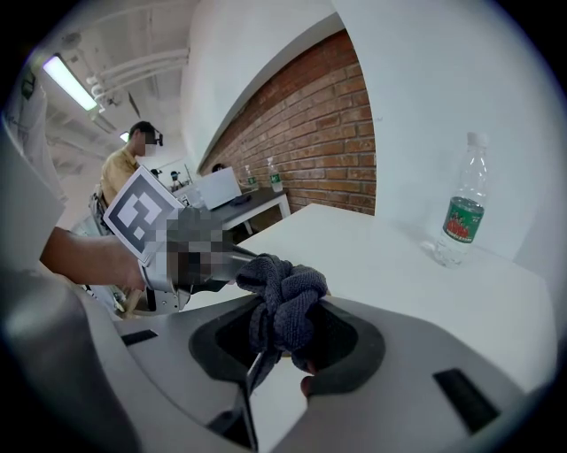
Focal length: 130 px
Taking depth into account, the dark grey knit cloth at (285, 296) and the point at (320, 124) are 66.8cm apart.
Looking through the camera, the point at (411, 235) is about 24.6cm away.
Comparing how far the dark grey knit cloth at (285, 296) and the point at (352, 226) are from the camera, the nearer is the dark grey knit cloth at (285, 296).
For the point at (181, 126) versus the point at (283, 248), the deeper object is the point at (181, 126).
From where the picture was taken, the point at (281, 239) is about 36.9cm away.
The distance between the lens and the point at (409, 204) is 25.7cm.
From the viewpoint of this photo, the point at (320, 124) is 49.8cm away.
